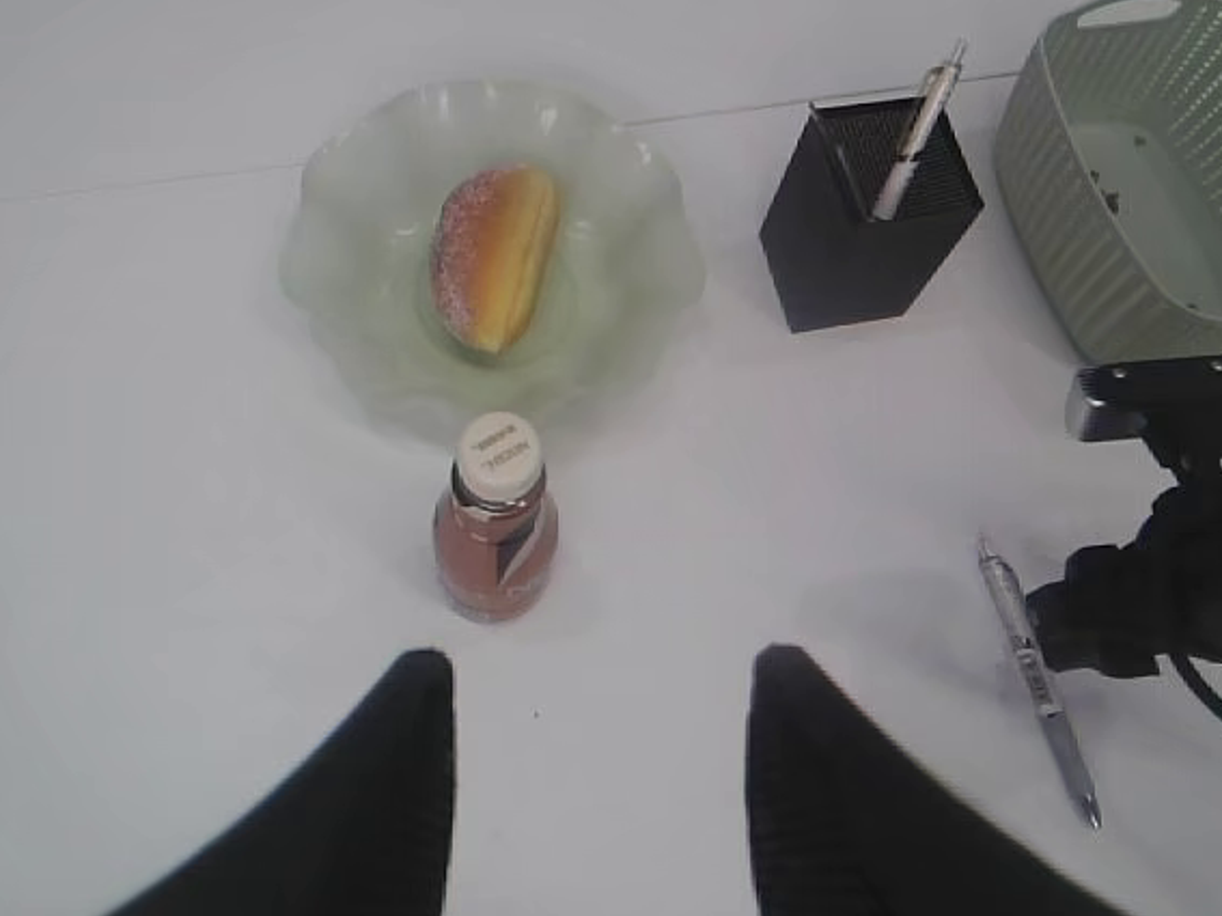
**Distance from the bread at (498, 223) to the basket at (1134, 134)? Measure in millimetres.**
~432 mm

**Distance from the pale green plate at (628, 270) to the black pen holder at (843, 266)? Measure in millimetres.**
~120 mm

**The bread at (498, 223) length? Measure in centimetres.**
About 10.3 cm.

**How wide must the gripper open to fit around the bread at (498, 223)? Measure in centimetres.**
Just about 6.0 cm.

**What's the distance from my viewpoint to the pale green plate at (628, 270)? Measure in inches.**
23.5 in, roughly.

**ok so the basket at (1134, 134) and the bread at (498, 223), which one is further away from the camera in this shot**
I think the basket.

